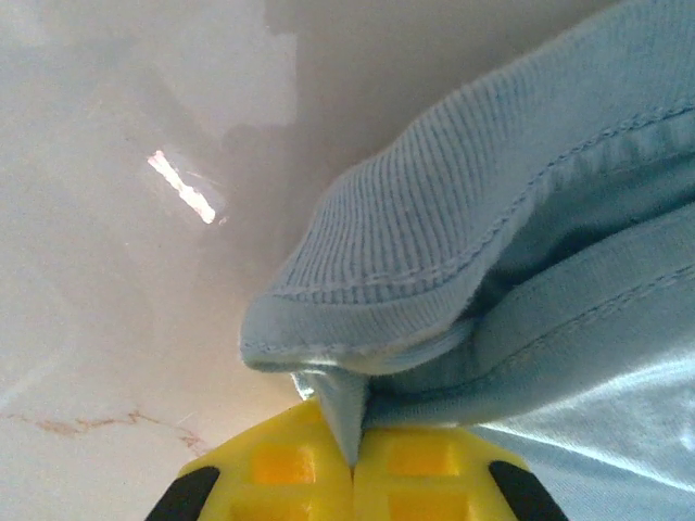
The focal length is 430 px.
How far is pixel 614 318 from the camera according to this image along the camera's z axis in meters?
0.071

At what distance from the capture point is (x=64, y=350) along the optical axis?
0.089m

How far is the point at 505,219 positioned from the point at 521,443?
0.059 meters

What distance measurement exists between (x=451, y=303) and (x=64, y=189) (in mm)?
67

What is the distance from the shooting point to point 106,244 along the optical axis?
3.02 inches

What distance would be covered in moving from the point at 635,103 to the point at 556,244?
0.024m

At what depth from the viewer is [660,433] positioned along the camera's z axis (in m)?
0.092

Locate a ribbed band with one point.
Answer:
(402, 240)

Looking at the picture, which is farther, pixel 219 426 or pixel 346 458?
pixel 219 426

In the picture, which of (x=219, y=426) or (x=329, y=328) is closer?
(x=329, y=328)

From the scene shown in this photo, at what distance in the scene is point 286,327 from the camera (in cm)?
6.7

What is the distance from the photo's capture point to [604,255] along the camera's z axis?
0.073 metres

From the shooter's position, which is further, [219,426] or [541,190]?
[219,426]

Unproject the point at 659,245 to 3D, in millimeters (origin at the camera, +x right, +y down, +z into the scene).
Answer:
(52, -2, 71)

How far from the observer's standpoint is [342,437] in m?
0.072

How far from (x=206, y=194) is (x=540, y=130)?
0.177 feet

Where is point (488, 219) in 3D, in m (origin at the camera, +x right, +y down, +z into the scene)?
(0.021, -0.006, 0.065)

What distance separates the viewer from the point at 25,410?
0.324 ft
